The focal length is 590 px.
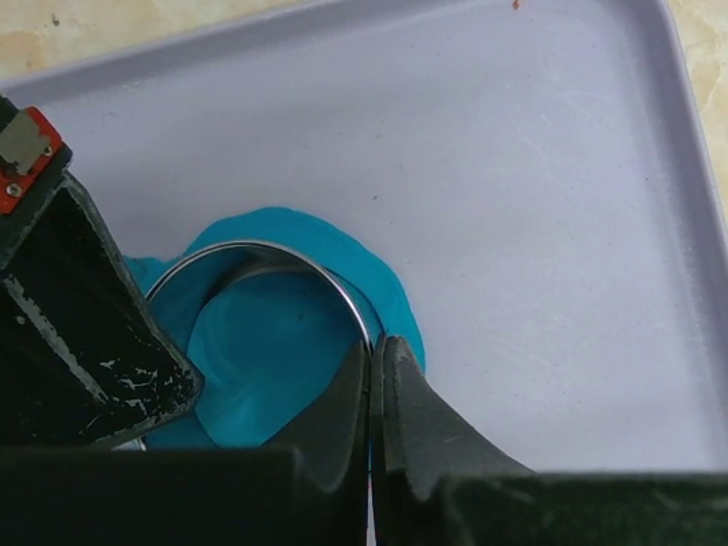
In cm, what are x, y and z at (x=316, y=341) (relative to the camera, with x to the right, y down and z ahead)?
(-1.4, 2.1, 18.2)

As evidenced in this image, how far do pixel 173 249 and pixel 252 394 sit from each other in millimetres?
54

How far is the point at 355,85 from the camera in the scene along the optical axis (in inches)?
7.49

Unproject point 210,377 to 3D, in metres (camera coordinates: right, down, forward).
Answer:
(-0.048, 0.032, 0.185)

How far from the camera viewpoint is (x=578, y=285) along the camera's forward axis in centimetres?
18.2

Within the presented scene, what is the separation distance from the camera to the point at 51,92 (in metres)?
0.20

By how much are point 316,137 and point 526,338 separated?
9.2 centimetres

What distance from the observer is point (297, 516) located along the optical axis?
3.2cm

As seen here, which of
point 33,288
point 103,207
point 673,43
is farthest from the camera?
point 103,207

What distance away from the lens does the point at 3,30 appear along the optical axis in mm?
204

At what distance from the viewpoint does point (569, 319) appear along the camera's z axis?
0.18 metres

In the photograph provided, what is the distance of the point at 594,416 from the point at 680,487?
16.1 cm

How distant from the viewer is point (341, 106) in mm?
190

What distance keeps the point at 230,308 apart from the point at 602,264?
0.12 meters

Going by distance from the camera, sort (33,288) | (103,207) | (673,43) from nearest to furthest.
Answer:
(33,288), (673,43), (103,207)

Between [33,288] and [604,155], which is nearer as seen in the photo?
[33,288]

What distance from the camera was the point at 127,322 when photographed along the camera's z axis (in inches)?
5.61

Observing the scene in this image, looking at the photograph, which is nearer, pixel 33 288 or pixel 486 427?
pixel 33 288

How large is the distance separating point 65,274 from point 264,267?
66mm

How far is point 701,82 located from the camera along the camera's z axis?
0.18m

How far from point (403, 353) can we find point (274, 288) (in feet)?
0.19

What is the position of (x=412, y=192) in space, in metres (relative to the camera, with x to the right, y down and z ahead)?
(0.016, -0.026, 0.188)
